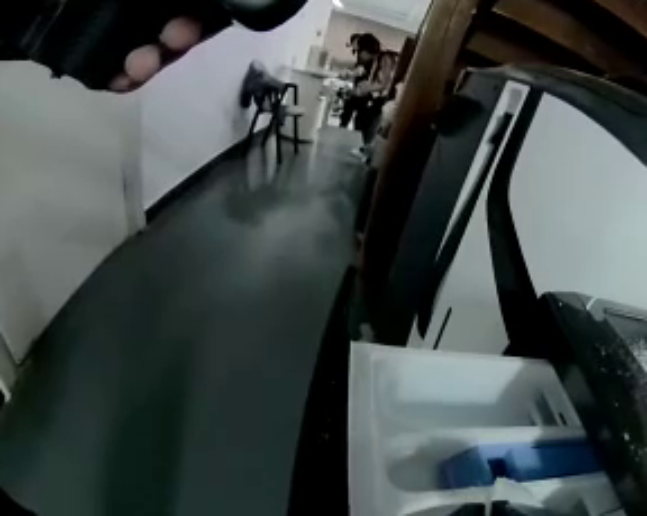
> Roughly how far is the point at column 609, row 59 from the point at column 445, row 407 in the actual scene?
1633 mm
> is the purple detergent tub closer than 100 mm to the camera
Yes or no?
No purple detergent tub in view, so I can't say.
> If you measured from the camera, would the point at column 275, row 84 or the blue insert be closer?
the blue insert
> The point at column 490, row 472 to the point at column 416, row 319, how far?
622 mm
